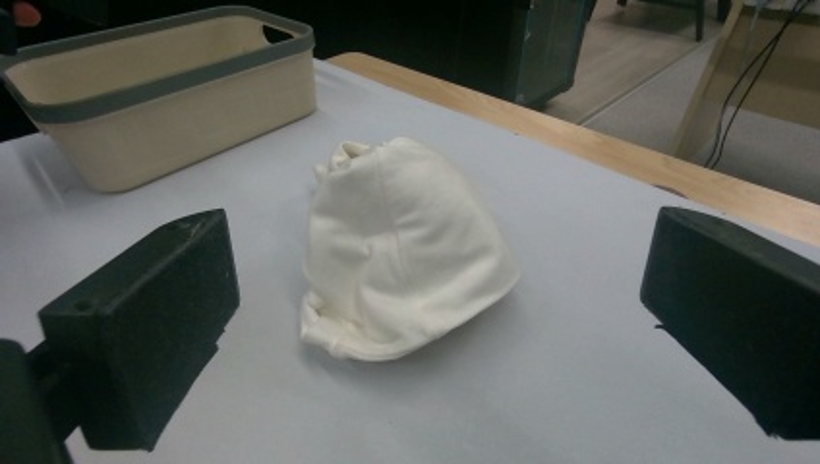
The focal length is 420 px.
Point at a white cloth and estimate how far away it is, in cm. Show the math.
Pixel: (410, 265)
Endpoints: (405, 352), (422, 145)
Apparent span = √((422 − 405)² + (352 − 145)²) = 208 px
True span ≈ 11.8 cm
Depth = focal length × true span ÷ apparent span = 420 × 11.8 ÷ 208 = 23.8 cm
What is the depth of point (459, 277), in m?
0.238
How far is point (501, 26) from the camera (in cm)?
149.4
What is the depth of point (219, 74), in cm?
38.7
